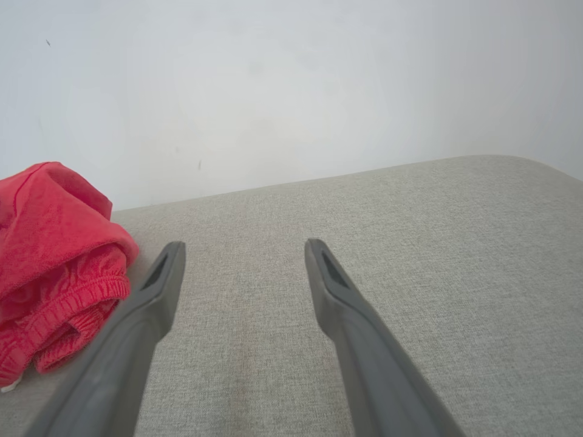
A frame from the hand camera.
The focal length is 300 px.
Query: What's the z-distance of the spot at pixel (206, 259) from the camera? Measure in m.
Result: 0.271 metres
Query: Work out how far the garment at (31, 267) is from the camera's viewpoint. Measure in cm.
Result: 15.5 centimetres
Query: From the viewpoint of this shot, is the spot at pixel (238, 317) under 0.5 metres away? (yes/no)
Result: yes
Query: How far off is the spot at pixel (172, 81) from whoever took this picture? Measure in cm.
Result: 50.7 centimetres
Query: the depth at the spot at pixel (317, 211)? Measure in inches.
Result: 13.1 inches
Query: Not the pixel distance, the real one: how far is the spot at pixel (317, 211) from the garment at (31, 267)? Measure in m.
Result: 0.255 metres
